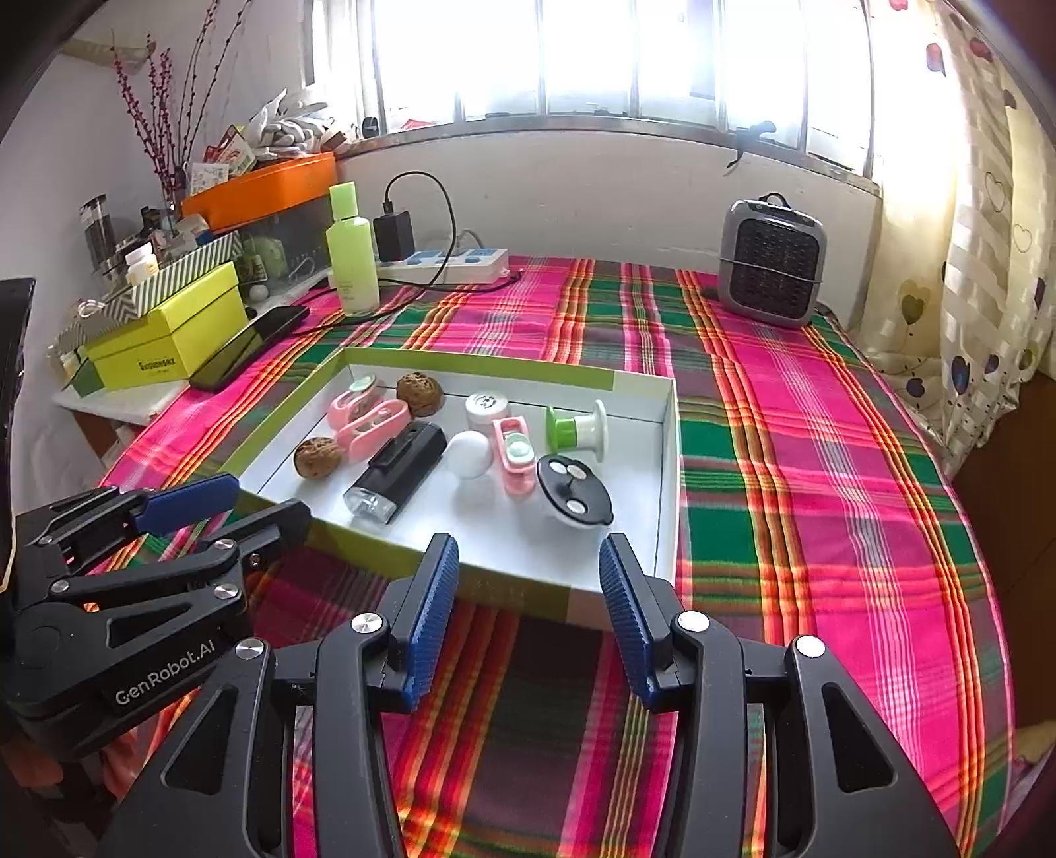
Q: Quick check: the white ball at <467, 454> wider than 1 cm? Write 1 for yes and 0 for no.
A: 1
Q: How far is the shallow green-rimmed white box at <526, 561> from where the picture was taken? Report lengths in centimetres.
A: 18.6 cm
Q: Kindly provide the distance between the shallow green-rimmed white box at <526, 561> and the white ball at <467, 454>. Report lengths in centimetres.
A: 6.5 cm
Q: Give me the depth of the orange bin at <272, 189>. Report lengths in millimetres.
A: 422 mm
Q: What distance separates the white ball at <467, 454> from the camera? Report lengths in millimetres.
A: 215 mm
